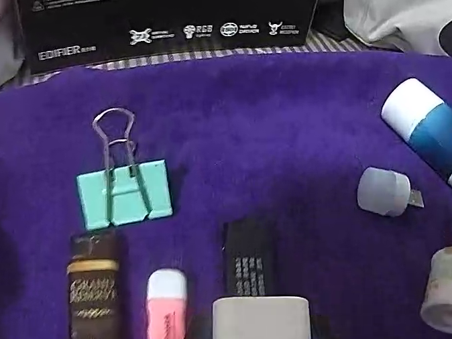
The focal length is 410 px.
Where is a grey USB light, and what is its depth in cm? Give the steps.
Pixel: (380, 191)
Endpoints: (387, 216), (394, 170)
Apparent span = √((394 − 387)² + (216 − 170)²) = 47 px
Real span ≈ 2.3 cm
Depth = focal length × real span ÷ apparent span = 410 × 2.3 ÷ 47 = 20.1 cm
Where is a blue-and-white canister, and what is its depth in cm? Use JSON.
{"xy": [440, 133], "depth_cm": 21.7}
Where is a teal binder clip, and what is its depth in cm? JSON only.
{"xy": [125, 197], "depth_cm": 18.3}
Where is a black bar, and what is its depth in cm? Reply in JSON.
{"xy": [249, 257], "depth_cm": 17.5}
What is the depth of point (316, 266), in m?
0.19
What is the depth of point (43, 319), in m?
0.16
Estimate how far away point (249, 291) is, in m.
0.17
